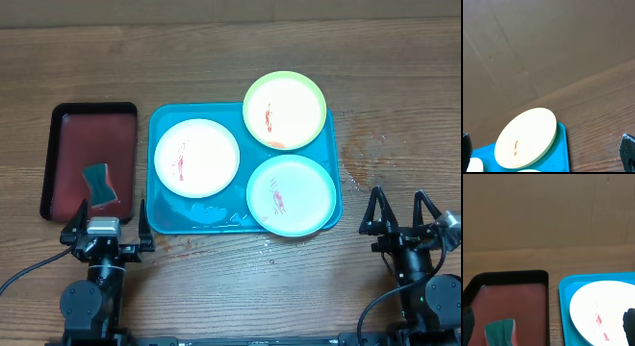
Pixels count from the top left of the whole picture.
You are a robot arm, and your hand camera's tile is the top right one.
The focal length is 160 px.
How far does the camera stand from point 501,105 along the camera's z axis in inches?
27.29

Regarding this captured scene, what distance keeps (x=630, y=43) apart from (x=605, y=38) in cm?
9.0

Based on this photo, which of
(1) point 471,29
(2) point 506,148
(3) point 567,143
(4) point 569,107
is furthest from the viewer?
(1) point 471,29

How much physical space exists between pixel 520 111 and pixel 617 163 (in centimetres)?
43.4

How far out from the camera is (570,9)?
53.0cm

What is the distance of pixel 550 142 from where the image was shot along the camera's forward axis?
0.358m

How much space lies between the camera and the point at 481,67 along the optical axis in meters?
0.629

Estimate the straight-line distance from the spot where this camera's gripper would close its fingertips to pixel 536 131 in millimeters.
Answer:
356

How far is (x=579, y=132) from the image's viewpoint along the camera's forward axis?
376 millimetres

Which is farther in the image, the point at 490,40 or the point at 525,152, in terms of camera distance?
the point at 490,40

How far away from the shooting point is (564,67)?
611mm

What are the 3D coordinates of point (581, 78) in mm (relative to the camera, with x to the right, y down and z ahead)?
(128, -31, 623)

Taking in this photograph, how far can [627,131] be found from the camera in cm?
31.6

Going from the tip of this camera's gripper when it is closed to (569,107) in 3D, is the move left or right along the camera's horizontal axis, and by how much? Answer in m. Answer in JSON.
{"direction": "right", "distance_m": 0.066}

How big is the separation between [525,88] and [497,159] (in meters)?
0.323

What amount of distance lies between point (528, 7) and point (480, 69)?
12.11 inches

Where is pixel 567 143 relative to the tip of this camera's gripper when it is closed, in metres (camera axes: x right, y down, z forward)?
(0.046, 0.099, 0.267)

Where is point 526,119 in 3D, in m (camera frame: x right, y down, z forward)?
(-0.071, 0.104, 0.483)

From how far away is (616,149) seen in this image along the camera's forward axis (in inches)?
11.44

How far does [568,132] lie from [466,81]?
0.500 m

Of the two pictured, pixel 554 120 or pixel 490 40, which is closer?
pixel 554 120

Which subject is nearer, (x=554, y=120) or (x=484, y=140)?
(x=554, y=120)

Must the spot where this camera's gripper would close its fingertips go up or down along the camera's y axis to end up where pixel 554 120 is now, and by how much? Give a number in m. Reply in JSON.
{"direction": "down", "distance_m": 0.055}

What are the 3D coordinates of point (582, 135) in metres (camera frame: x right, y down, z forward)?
(0.077, 0.116, 0.361)

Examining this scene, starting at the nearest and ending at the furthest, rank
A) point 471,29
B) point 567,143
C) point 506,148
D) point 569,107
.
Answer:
1. point 567,143
2. point 506,148
3. point 569,107
4. point 471,29

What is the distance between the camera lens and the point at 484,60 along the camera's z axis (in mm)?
617

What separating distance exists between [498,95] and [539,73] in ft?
0.695
